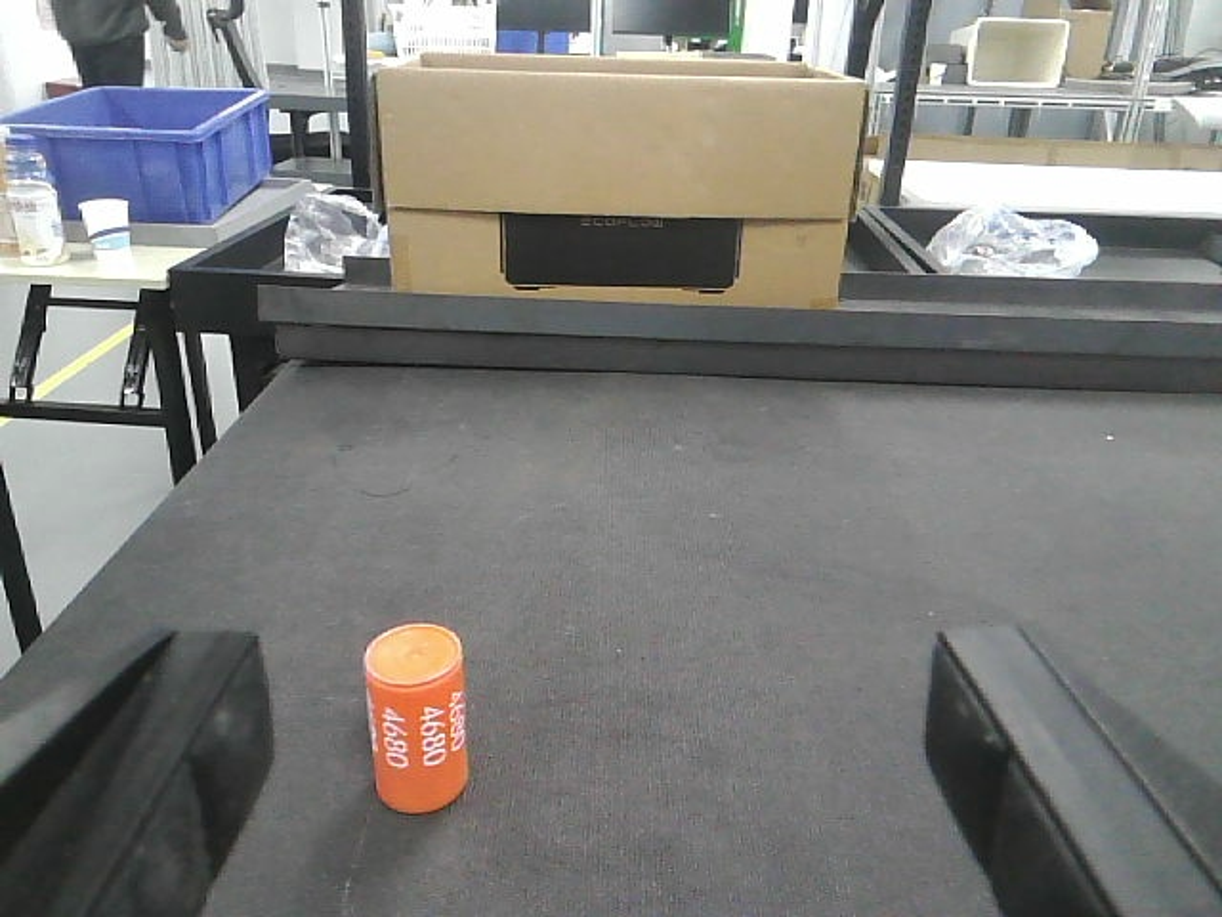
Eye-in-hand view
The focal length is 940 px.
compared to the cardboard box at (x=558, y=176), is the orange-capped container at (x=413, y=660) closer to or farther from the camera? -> closer
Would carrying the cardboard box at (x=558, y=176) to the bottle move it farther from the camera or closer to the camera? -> farther
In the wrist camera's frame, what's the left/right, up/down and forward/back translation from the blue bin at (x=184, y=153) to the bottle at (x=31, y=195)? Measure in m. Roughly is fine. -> 0.16 to the left, then 0.10 down, then 0.14 back
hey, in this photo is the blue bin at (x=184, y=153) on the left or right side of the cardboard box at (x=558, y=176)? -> left
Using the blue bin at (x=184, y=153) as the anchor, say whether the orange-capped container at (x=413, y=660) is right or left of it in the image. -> right
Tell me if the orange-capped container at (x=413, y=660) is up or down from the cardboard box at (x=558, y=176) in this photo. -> down
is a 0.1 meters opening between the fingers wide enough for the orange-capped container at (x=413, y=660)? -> Yes.
